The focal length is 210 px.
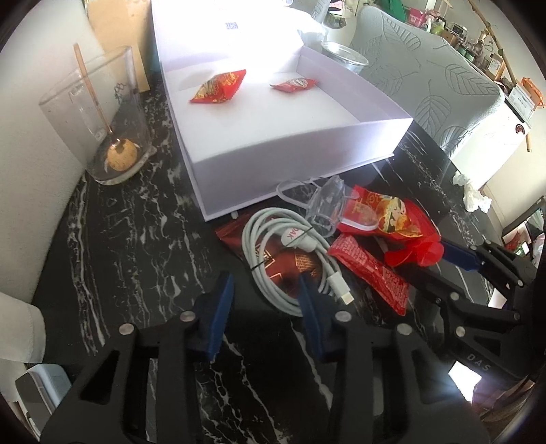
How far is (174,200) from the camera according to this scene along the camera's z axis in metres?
0.16

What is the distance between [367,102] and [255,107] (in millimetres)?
140

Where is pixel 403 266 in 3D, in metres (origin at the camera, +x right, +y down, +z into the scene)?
(0.104, 0.036, 0.131)

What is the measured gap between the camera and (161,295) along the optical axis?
12.2cm

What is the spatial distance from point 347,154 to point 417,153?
0.525 ft

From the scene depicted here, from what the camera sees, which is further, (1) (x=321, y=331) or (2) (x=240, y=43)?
(2) (x=240, y=43)

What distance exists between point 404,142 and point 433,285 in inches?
8.52

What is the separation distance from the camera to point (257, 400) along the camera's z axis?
0.10m

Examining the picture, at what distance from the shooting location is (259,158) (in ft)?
0.40

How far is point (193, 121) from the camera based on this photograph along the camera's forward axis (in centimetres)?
20.5

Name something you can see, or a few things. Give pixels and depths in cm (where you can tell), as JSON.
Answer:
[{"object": "glass", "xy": [102, 120]}, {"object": "coiled white cable", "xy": [273, 239]}, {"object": "open white box", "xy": [290, 150], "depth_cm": 12.9}]

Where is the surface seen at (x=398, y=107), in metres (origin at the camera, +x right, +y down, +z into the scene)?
(0.146, -0.124, 0.173)

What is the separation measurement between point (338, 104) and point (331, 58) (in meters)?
0.13

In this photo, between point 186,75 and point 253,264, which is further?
point 186,75

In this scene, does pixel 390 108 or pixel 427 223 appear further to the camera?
pixel 390 108

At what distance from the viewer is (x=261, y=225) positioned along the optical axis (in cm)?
12.8

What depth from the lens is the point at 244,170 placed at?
0.13 m

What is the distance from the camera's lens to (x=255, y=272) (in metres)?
0.12
